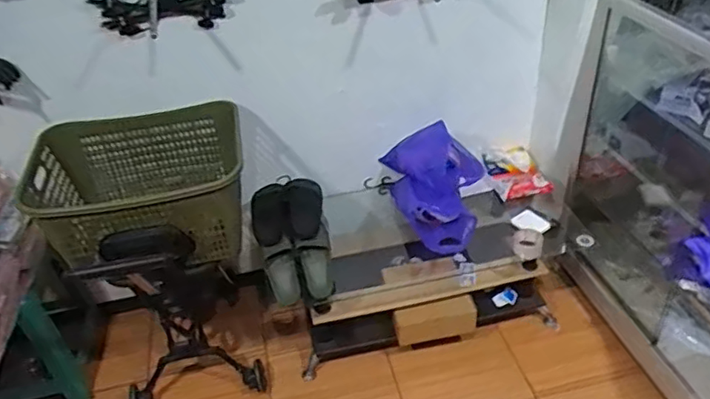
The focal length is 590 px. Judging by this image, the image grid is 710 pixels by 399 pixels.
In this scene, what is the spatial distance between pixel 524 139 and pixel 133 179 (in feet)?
4.419

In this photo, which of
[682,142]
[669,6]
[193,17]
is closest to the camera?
[193,17]

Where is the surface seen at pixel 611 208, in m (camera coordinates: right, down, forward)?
(0.910, 0.030, 2.076)

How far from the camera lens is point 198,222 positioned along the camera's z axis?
1.527 metres

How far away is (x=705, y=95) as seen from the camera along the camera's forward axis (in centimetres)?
144.3

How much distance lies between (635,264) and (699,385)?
0.450 meters

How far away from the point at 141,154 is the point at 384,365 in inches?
40.38

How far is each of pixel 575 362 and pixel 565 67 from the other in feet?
3.070

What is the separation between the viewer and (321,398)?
183.5cm

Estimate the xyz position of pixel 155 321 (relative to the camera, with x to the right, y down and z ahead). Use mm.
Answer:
(-726, 443, 2129)

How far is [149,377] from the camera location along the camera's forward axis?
6.112ft

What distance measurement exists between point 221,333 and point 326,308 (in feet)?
1.817

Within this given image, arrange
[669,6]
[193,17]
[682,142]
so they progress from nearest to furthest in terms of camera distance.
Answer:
[193,17]
[669,6]
[682,142]

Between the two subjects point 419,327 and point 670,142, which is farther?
point 670,142

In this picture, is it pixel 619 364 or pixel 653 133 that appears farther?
pixel 653 133

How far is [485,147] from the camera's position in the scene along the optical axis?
2.102 metres

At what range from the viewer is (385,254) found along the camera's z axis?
207.4 cm

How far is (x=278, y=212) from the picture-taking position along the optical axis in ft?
5.689

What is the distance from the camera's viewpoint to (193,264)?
1605 mm

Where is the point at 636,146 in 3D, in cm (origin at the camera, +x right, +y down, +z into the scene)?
(102.9, -19.3, 213.8)

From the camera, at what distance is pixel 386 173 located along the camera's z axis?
204.3 centimetres

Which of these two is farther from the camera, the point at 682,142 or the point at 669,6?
the point at 682,142

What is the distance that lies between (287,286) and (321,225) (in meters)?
0.220
